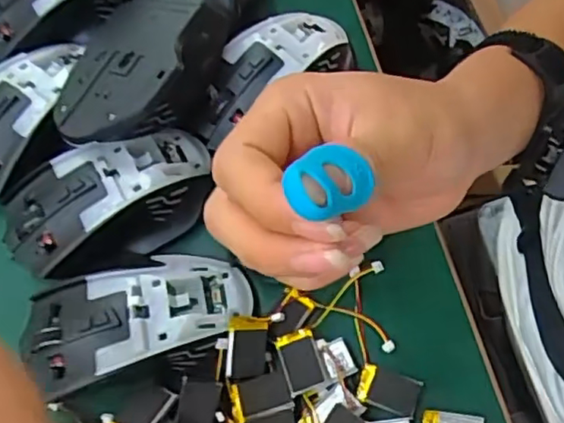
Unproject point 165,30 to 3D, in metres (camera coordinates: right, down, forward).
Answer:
(-0.065, -0.104, 0.362)

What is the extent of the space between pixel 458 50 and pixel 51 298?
0.711 metres

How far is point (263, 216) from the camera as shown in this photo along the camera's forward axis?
0.200 m

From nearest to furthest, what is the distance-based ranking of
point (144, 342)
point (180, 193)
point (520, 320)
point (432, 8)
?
point (144, 342), point (180, 193), point (520, 320), point (432, 8)

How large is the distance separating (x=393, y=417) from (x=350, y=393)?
1.00 inches

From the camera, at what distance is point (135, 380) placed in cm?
33.7

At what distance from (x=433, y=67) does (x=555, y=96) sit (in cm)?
60.3

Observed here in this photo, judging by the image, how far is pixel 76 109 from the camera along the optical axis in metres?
0.357

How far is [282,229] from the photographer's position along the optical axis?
19.6 centimetres

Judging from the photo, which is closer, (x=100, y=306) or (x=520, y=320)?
(x=100, y=306)

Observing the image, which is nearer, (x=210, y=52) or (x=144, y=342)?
(x=144, y=342)

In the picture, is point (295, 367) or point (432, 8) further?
point (432, 8)

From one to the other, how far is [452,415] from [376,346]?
2.09 inches

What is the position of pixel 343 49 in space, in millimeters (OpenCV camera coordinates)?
(41, -105, 393)

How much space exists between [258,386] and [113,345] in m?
0.076

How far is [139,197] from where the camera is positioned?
351mm

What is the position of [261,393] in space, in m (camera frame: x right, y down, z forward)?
(-0.009, 0.095, 0.330)

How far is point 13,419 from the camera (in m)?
0.185

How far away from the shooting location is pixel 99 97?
355 mm

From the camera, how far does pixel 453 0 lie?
3.424ft

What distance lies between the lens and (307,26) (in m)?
0.406

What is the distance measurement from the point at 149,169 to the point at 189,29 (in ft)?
0.270

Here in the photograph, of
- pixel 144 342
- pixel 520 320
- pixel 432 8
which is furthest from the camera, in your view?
pixel 432 8
